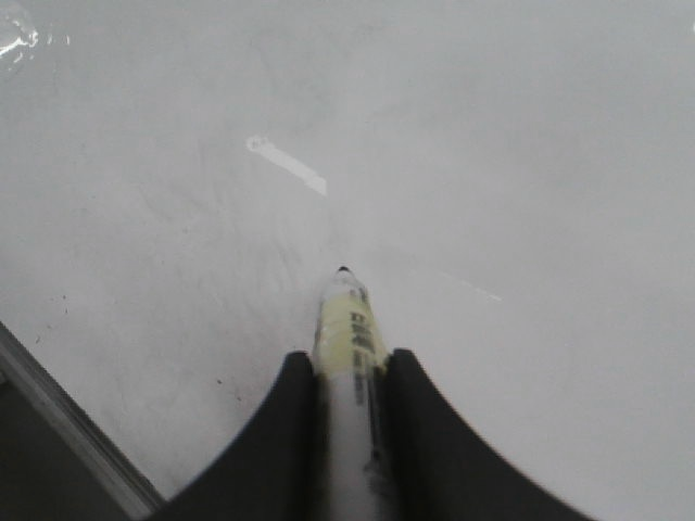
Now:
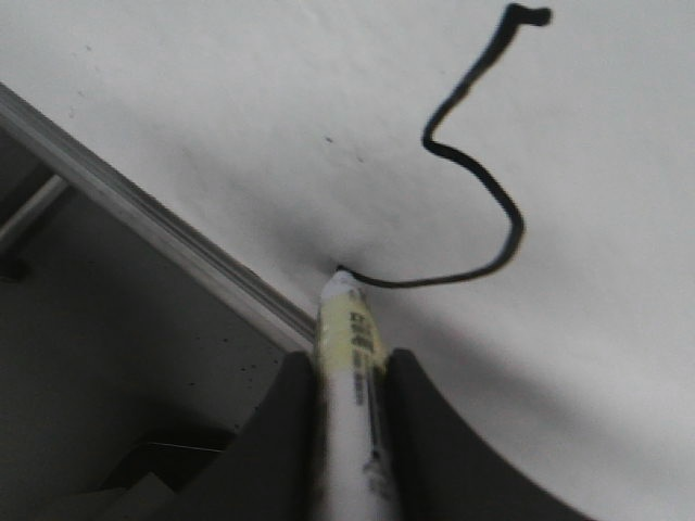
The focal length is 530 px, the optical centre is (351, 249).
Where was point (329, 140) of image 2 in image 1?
[218, 382]
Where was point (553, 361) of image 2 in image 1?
out of view
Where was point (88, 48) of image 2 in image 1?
[62, 296]
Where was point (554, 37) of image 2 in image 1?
hidden
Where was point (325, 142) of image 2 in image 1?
[215, 383]
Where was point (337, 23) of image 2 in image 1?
[230, 306]
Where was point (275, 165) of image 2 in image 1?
[178, 396]
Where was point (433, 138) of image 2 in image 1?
hidden
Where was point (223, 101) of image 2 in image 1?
[149, 345]
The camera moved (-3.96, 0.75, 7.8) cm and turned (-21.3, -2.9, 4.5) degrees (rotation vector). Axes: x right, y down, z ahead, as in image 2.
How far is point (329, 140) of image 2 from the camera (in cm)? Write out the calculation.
Match in image 1: (218, 382)
Lens distortion: small
With the camera's turn undone = (218, 382) rotated by (21.3, 2.9, -4.5) degrees = (252, 190)
Parallax in x = 252 - 329 = -77 px
Pixels from centre = 252 - 351 = -99 px
Depth = (focal length * move right - pixels from centre * move ahead) / parallax = (530 * (-3.96) - (-99) * 7.8) / (-77) = (-2098.8 - (-772.2)) / (-77) = -1326.6 / (-77) = 17.2 cm
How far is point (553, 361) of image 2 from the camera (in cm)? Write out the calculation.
Match in image 1: out of view, so can't triangulate
Depth by eye ≈ 16.5 cm
